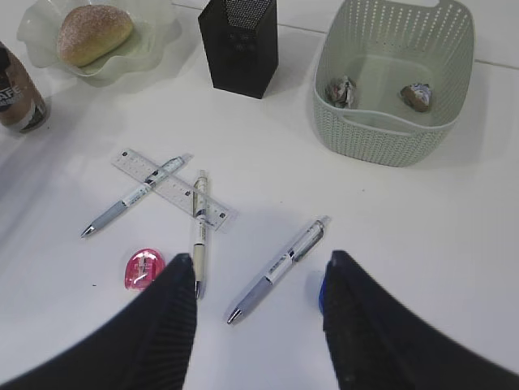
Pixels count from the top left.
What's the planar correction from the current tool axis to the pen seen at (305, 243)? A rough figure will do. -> 5 cm to the right / 16 cm down
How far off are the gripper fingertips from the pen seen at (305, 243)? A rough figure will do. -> 30 cm
